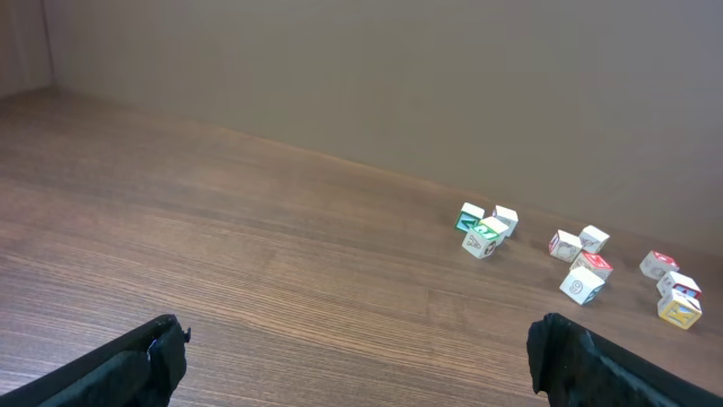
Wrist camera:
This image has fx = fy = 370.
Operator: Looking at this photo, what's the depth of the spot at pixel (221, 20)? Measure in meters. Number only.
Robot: 0.53
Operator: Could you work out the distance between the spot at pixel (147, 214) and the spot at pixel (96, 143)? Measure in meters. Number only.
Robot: 0.18
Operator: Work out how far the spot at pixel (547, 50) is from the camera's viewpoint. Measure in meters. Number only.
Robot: 0.52
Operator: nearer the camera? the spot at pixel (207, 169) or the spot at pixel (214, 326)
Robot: spot at pixel (214, 326)
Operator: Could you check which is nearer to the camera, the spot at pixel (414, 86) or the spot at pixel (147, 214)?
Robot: spot at pixel (147, 214)
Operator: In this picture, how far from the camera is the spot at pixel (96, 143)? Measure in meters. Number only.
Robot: 0.47
